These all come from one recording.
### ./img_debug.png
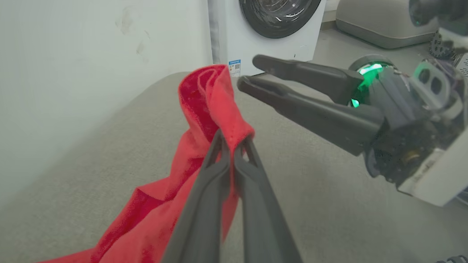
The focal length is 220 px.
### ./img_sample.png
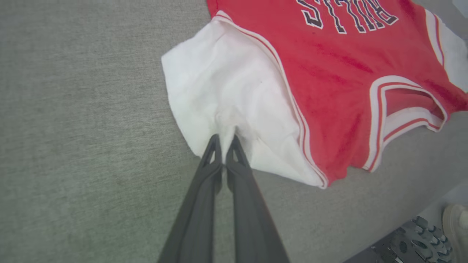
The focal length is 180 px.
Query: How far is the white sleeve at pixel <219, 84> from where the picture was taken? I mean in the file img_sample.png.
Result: 0.133 m.
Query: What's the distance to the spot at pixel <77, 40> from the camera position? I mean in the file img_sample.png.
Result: 0.129 m.
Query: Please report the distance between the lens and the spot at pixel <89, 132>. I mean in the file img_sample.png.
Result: 0.114 m.
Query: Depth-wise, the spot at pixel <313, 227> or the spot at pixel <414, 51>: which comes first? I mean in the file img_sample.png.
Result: The spot at pixel <313, 227>.
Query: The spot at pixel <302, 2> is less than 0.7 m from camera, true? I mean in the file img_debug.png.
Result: No.
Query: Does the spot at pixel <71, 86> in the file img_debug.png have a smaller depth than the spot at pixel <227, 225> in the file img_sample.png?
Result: No.
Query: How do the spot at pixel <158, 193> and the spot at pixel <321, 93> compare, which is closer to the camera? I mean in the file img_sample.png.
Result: The spot at pixel <158, 193>.
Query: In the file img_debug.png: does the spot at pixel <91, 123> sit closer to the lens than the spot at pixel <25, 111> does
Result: No.
